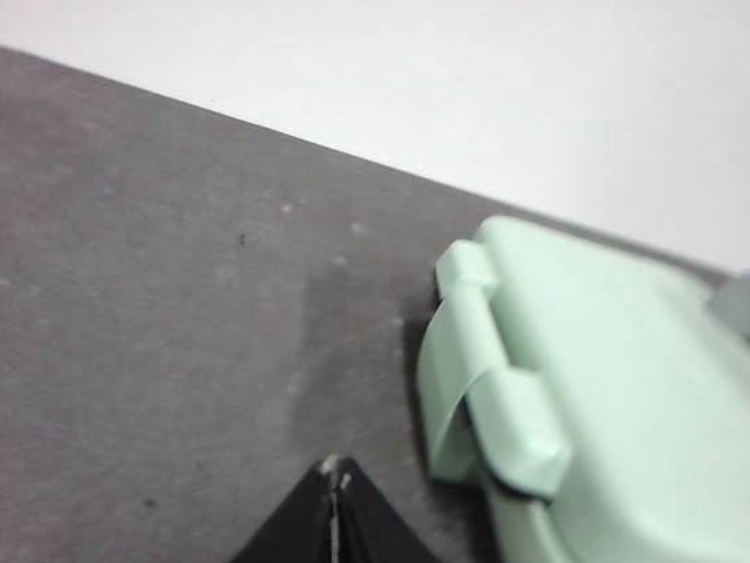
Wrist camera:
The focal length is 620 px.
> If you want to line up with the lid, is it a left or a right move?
right
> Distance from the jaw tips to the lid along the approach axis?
around 11.3 cm
